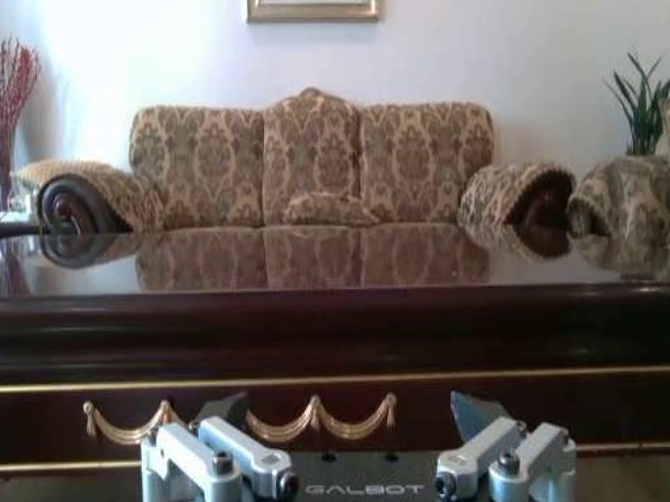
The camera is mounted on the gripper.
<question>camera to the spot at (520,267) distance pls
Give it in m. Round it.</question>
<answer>0.74</answer>
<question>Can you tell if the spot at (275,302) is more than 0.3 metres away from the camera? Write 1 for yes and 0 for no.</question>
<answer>1</answer>
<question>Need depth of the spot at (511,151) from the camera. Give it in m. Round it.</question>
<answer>2.74</answer>
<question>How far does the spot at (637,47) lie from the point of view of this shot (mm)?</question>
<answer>2743</answer>
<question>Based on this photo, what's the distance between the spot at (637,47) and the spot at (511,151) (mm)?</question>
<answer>939</answer>
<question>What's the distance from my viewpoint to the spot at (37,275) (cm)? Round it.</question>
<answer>69</answer>
